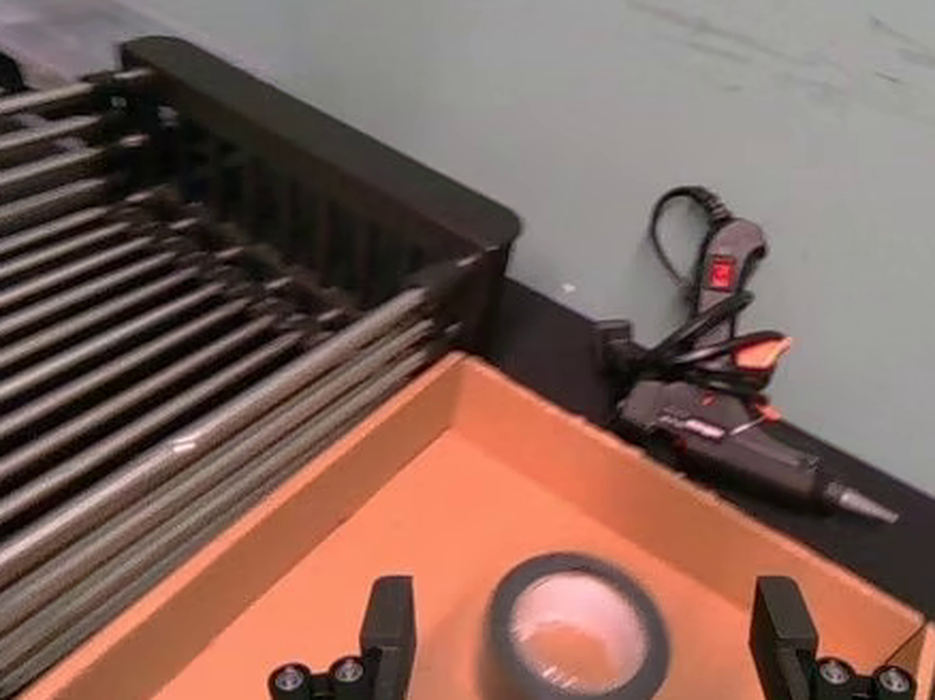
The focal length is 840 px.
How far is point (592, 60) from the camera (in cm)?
37.5
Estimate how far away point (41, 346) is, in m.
0.327
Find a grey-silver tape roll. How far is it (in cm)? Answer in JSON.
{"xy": [577, 641], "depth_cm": 29.0}
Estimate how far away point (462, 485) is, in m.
0.334
